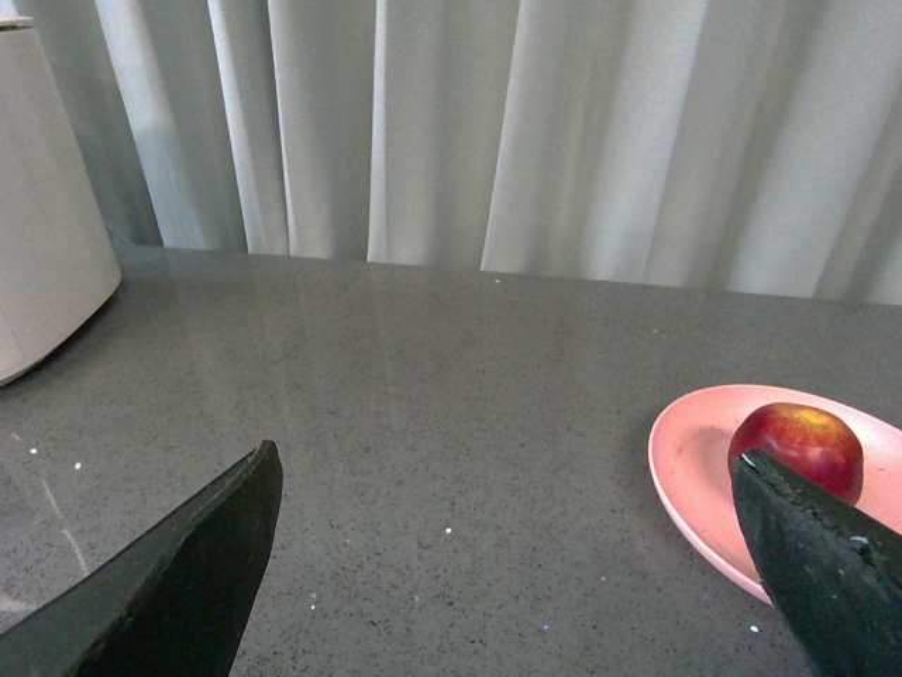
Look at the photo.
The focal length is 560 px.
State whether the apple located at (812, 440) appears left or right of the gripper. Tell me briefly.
Right, that's it.
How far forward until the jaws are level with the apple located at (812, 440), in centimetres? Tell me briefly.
Approximately 20.3 centimeters.
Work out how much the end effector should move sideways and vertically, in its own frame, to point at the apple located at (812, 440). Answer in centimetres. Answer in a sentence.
It's 22.5 centimeters right and 16.3 centimeters down.
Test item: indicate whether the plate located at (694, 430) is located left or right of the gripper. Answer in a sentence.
Pretty sure it's right.
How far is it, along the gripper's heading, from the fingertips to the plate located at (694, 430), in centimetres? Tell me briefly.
28.8 centimeters in the pointing direction.
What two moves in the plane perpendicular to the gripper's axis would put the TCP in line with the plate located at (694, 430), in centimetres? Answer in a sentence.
Go 19.3 centimeters right and 22.2 centimeters down.
